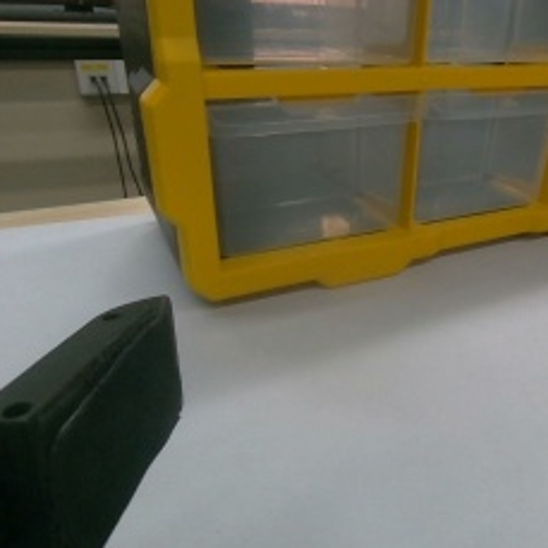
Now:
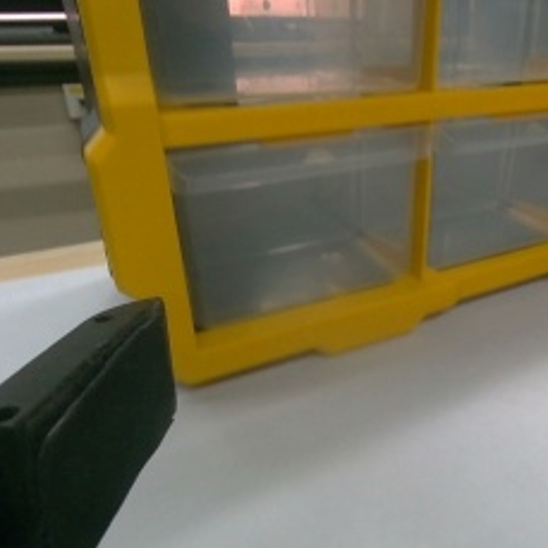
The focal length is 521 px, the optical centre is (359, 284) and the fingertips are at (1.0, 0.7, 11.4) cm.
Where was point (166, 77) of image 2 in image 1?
[207, 42]
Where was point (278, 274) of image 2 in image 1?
[289, 218]
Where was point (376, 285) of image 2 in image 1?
[370, 232]
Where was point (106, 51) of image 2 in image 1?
[163, 16]
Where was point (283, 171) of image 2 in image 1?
[297, 124]
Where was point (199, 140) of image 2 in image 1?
[232, 94]
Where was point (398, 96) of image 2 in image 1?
[393, 69]
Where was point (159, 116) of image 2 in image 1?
[201, 72]
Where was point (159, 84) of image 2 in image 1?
[202, 47]
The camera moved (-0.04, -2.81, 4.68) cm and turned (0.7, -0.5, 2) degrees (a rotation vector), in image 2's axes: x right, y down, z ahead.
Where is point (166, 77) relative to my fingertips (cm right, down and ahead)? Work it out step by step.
In image 1: (207, 42)
Lens distortion: small
With the camera's turn undone = (207, 42) rotated by (-0.7, 0.5, -2) degrees = (205, 56)
Shift in x = 205 - 166 = 39 px
Pixels from centre = 205 - 359 = -154 px
Depth = (focal length · move right - pixels from centre · move ahead) / shift = (521 · (-0.04) - (-154) · 4.68) / 39 = (-20.84 - (-720.72)) / 39 = 699.88 / 39 = 17.9 cm
Right of the camera = (x - centre x) · depth / focal length = (166 - 359) · 17.9 / 521 = -6.6 cm
Down from the camera = (y - centre y) · depth / focal length = (77 - 284) · 17.9 / 521 = -7.1 cm
Offset = (right, down, depth) - fingertips = (-6.6, -7.1, 17.9) - (1.0, 0.7, 11.4) = (-7.6, -7.8, 6.5) cm
Would closing now pinch that exact spot? no
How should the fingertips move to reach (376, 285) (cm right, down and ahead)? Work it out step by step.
In image 1: (370, 232)
Lens distortion: small
With the camera's turn undone = (370, 232) rotated by (-0.7, 0.5, -2) degrees = (373, 238)
Shift in y = 238 - 285 = -47 px
Pixels from centre = 238 - 284 = -46 px
Depth = (focal length · move down - pixels from centre · move ahead) / shift = (521 · (-2.81) - (-46) · 4.68) / (-47) = (-1464.01 - (-215.28)) / (-47) = -1248.73 / (-47) = 26.6 cm
Right of the camera = (x - centre x) · depth / focal length = (376 - 359) · 26.6 / 521 = 0.9 cm
Down from the camera = (y - centre y) · depth / focal length = (285 - 284) · 26.6 / 521 = 0.1 cm
Offset = (right, down, depth) - fingertips = (0.9, 0.1, 26.6) - (1.0, 0.7, 11.4) = (-0.1, -0.6, 15.2) cm
Would closing now pinch that exact spot? no
